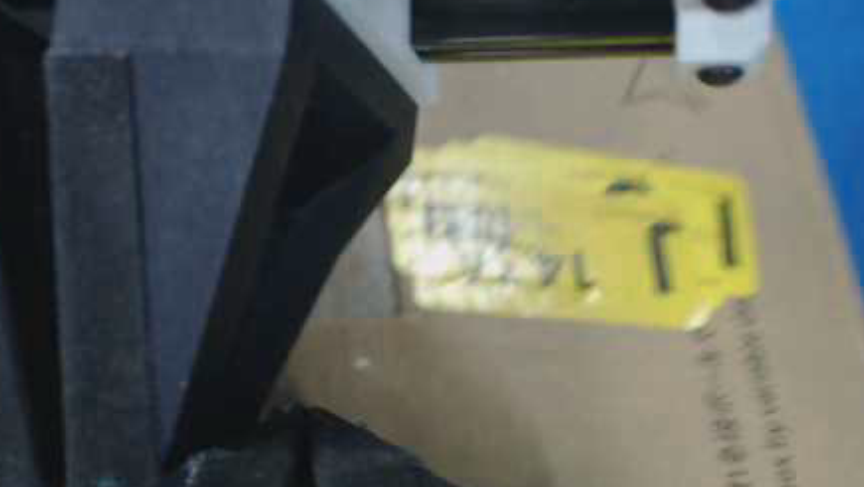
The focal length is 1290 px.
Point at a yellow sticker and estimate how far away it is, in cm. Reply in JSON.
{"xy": [571, 245], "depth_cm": 20.4}
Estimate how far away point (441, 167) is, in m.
0.209
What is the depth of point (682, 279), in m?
0.204
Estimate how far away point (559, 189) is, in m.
0.210
